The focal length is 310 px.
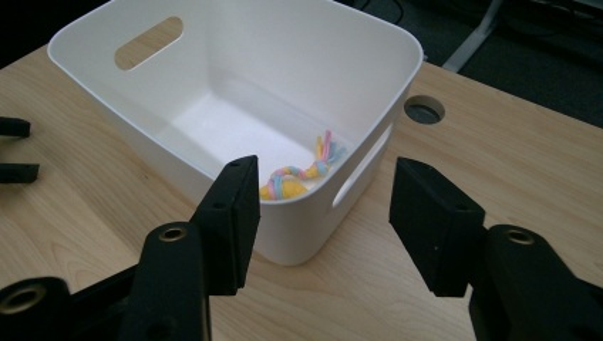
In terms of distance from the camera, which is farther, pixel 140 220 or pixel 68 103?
pixel 68 103

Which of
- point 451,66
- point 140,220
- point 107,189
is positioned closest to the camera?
point 140,220

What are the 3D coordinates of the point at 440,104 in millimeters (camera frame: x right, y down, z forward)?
(174, -82, 385)

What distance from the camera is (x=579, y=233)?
0.29 m

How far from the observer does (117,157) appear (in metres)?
0.36

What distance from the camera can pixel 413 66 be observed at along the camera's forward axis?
0.744ft

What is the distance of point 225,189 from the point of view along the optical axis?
0.08 metres

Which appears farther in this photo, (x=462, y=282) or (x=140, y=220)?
(x=140, y=220)

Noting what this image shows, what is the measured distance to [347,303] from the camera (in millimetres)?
266

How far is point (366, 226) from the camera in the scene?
0.30 m

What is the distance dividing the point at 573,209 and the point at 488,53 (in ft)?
4.13

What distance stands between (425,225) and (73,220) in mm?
362

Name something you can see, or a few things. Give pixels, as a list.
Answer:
- small pastel rope toy (302,172)

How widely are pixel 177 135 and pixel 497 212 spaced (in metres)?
0.36

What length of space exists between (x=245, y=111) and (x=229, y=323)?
9.36 inches

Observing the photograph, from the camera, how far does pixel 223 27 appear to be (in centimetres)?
35.3

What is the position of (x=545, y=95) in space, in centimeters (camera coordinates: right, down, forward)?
(93.5, -28.5, 117.3)

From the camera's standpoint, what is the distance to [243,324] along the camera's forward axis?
26.1 centimetres
